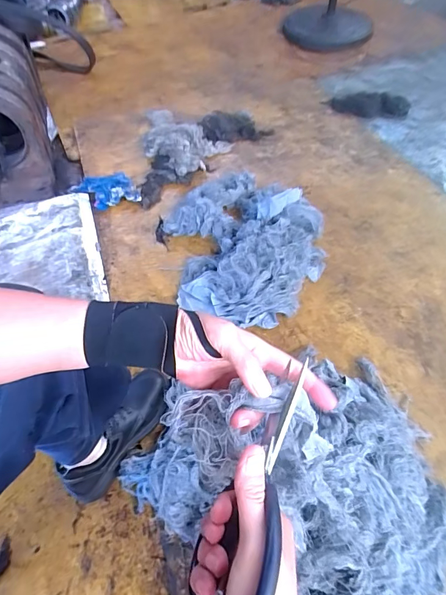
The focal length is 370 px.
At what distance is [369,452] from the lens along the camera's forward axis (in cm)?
60.7

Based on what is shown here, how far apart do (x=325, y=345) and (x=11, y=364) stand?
68.7cm

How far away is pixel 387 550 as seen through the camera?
51.7 cm

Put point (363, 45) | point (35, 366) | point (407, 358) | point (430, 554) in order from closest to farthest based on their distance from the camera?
1. point (35, 366)
2. point (430, 554)
3. point (407, 358)
4. point (363, 45)

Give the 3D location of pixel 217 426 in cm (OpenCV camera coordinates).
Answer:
(-0.5, 10.4, 30.1)

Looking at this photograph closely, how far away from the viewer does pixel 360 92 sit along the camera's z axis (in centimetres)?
139.1

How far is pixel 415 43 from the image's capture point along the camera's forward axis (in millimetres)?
1603

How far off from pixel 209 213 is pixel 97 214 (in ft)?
1.199

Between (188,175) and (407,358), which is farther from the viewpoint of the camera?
(188,175)

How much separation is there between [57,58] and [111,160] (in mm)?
893

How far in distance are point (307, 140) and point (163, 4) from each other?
1.815 metres

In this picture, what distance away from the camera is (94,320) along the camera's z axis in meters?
0.323

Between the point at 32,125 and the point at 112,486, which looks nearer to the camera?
the point at 112,486

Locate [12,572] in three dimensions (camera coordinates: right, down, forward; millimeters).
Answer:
(-359, 469, 633)

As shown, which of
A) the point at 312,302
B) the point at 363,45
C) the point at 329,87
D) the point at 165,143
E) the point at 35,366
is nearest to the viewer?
the point at 35,366

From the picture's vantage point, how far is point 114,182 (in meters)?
1.134

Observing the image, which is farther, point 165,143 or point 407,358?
point 165,143

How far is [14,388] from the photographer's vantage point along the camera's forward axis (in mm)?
360

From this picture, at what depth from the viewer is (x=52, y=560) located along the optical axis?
2.099ft

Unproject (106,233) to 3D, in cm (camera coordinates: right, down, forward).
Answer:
(-34.0, -18.6, 108.3)

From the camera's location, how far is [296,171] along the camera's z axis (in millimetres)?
1177

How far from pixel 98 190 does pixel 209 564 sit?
108.7 centimetres

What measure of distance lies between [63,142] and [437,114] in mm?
1338
